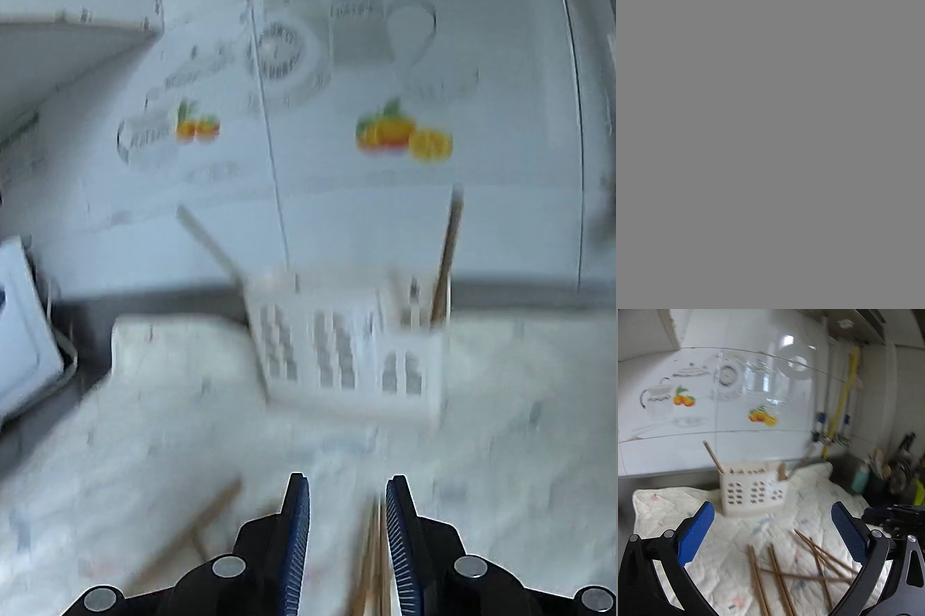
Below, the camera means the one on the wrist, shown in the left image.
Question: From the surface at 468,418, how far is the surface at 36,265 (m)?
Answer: 0.776

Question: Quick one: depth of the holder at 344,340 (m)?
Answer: 0.373

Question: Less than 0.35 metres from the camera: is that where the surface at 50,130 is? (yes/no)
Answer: No

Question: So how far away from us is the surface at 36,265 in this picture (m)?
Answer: 0.699

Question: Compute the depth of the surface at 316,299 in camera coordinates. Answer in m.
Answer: 0.369

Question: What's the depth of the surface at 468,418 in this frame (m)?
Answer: 0.382

